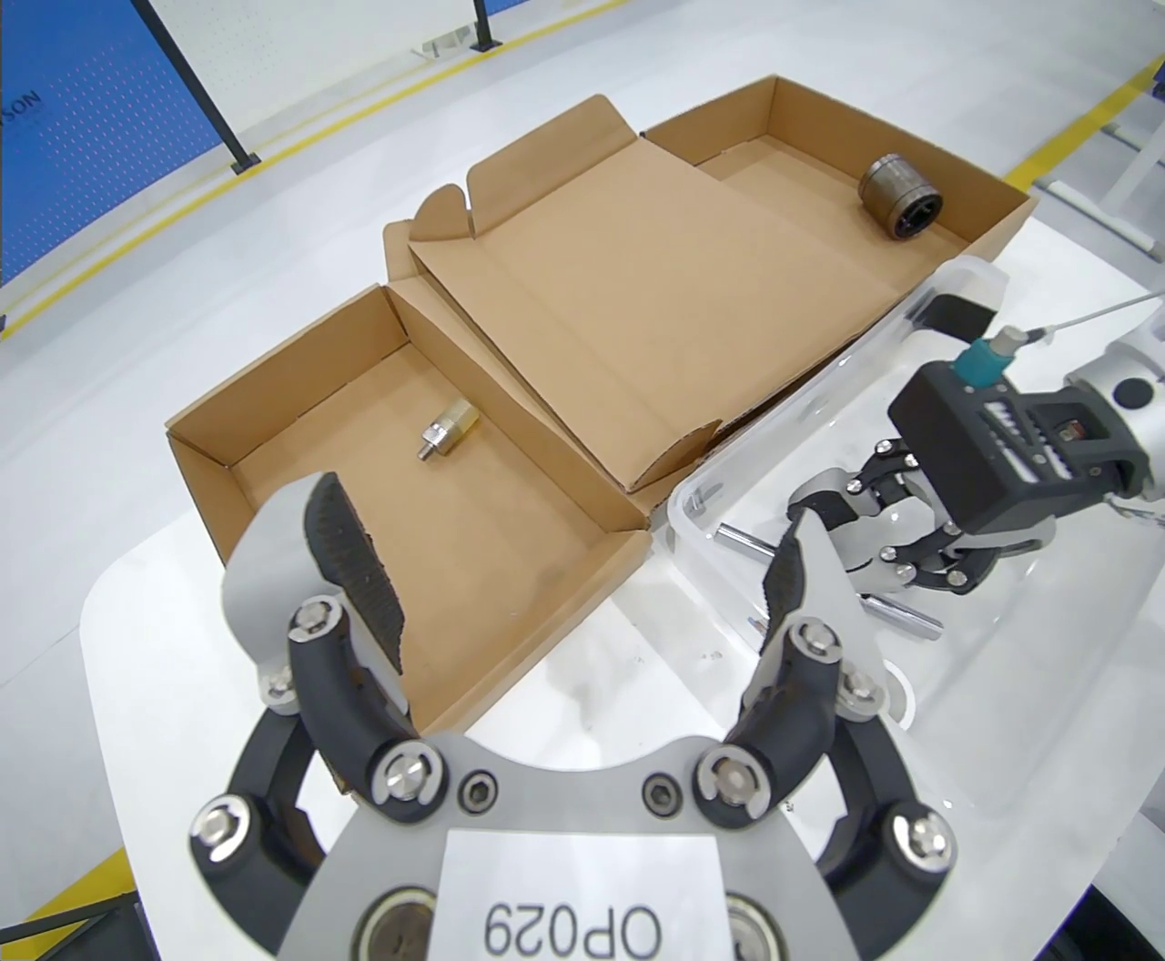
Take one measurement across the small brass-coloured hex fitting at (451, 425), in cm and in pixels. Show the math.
Physical size ≈ 6.1 cm
Edges: (419, 458), (471, 406)
Size in pixels = √((471 - 419)² + (458 - 406)²) = 74 px
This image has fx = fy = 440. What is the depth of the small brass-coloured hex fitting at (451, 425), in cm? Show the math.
Depth = focal length × physical size / size in pixels = 440 × 6.1 / 74 = 36.3 cm
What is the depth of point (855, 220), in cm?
44.3
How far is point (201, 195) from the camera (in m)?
1.936
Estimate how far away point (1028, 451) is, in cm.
15.4
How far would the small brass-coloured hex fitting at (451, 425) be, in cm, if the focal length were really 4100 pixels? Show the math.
Depth = focal length × physical size / size in pixels = 4100 × 6.1 / 74 = 338.0 cm
